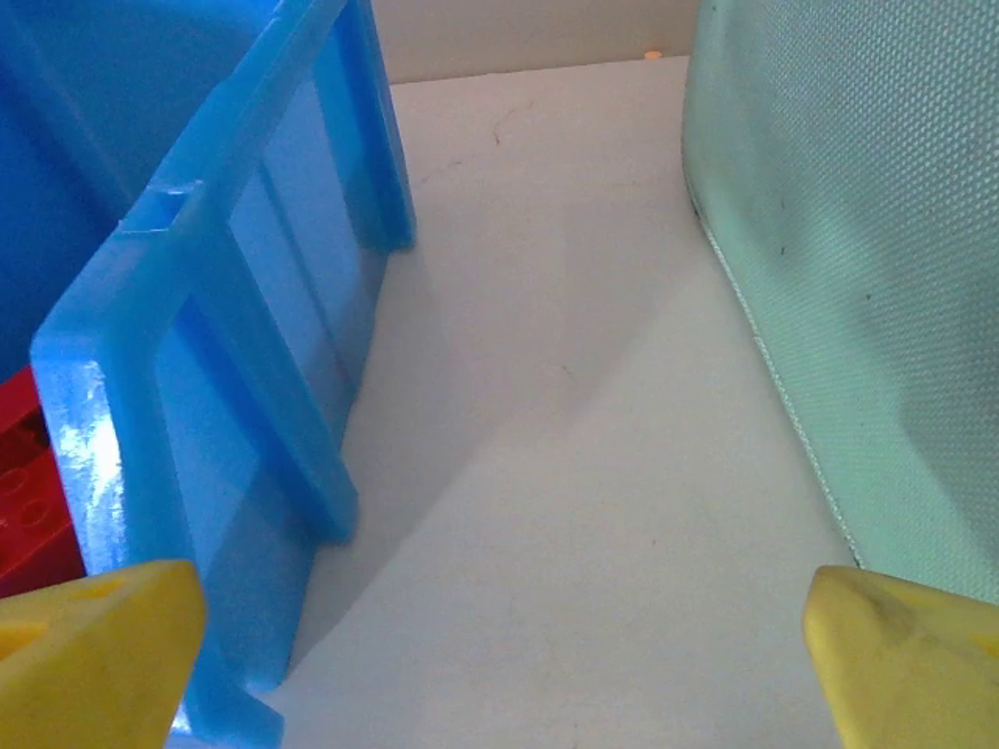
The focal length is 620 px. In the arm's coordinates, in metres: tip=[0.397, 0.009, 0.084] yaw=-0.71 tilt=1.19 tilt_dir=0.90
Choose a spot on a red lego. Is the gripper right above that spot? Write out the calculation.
Red lego: pixel (39, 553)
Spot straight below the gripper: (529, 707)
Gap right in the image ≈ -0.130 m
Gap up in the image ≈ 0.035 m
Image right, in the arm's axes = (cos(yaw), sin(yaw)) = (cos(-0.71), sin(-0.71)) = (0.758, -0.652)
Image up, in the arm's axes = (-sin(yaw), cos(yaw)) = (0.652, 0.758)
Move = gap right × image right + gap up × image up = -0.130 × (0.758, -0.652) + 0.035 × (0.652, 0.758) = (-0.076, 0.111) m
New position = tip + move = (0.397, 0.009) + (-0.076, 0.111) = (0.321, 0.120) m
Distance to move = √((-0.076)² + 0.111²) = 0.135 m
Lined up (within 0.02 m)? 0.135 ≥ 0.02, so no
